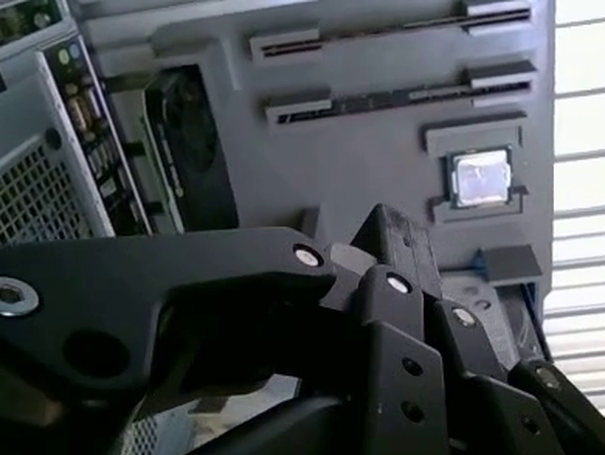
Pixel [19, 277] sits 2.9 inches from the camera.
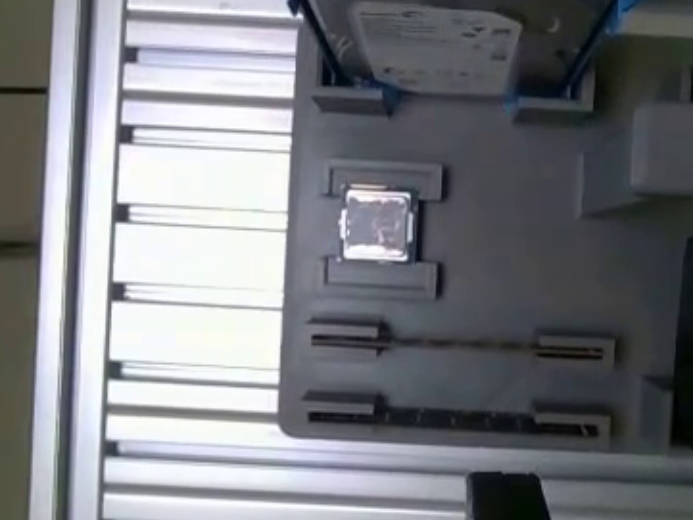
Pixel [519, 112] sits 13.3 inches from the camera.
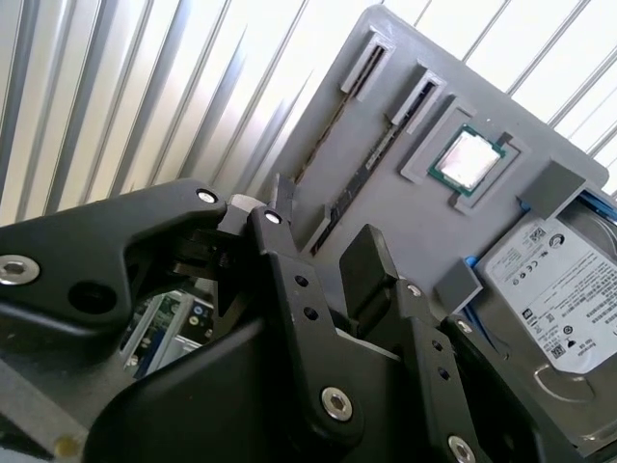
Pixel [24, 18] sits 9.1 inches from the camera.
